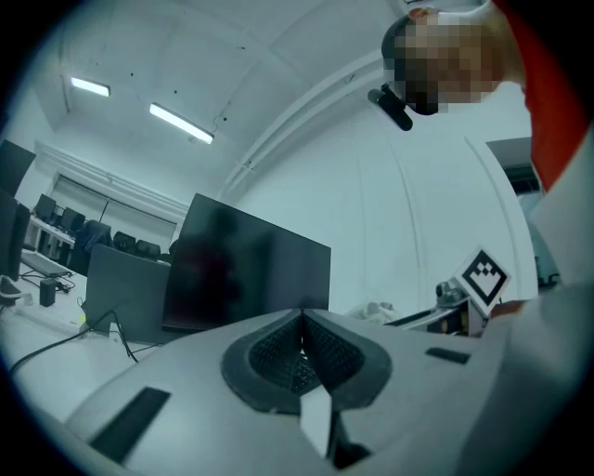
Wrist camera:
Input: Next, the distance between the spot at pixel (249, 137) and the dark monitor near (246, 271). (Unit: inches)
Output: 113.9
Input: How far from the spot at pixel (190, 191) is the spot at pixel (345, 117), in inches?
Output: 131.7
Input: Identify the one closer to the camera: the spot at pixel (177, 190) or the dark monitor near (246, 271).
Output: dark monitor near (246, 271)
